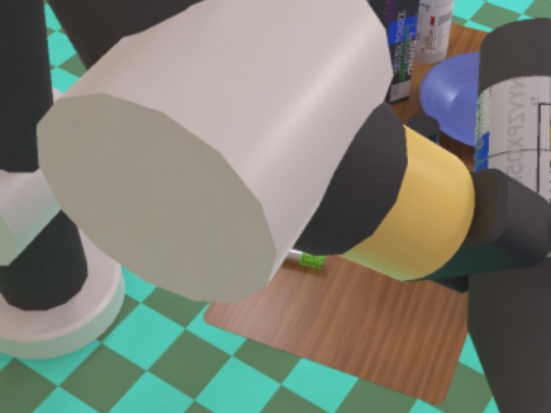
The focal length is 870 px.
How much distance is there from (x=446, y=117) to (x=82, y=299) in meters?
0.448

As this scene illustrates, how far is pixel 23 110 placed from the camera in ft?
1.999

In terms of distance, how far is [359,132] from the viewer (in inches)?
13.90

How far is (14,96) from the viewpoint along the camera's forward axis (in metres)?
0.596

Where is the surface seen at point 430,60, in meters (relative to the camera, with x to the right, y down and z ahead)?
(0.188, -0.178, 1.050)

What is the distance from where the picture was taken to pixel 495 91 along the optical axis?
0.524m

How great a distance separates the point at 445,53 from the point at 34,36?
0.609 metres

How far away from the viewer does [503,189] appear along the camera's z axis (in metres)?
0.409

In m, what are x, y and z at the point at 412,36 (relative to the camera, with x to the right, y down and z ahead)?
(0.149, -0.185, 0.938)

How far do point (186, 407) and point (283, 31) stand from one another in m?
0.489

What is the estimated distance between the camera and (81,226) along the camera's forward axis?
35.7 centimetres

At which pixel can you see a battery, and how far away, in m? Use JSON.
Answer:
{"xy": [305, 259], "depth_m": 0.833}

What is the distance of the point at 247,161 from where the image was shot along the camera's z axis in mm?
292

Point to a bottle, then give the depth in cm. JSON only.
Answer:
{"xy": [435, 4], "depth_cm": 99.1}

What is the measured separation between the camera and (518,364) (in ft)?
1.534
